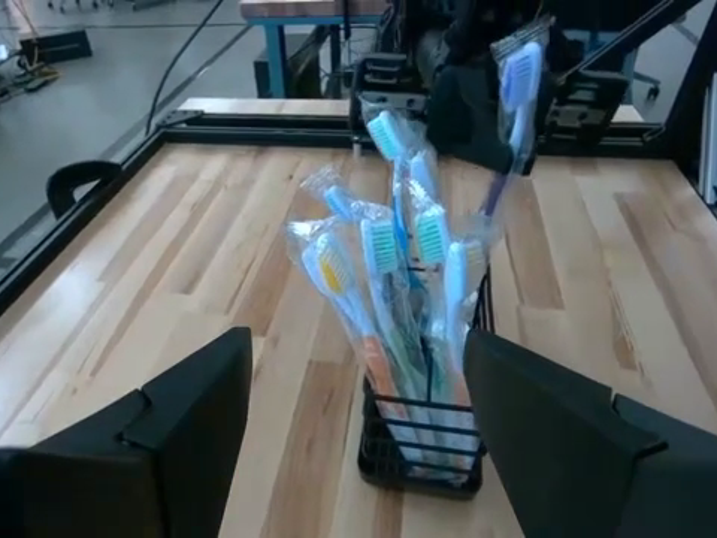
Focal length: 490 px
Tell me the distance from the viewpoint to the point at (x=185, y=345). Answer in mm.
I'd say 427 mm.

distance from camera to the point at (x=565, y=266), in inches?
Approximately 20.2 in.

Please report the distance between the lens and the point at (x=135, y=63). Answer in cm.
It's 380.4 cm away.

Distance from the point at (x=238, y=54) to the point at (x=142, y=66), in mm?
roughly 789 mm

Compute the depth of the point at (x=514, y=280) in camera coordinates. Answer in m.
That's 0.496 m.

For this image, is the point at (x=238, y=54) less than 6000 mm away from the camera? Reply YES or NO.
YES

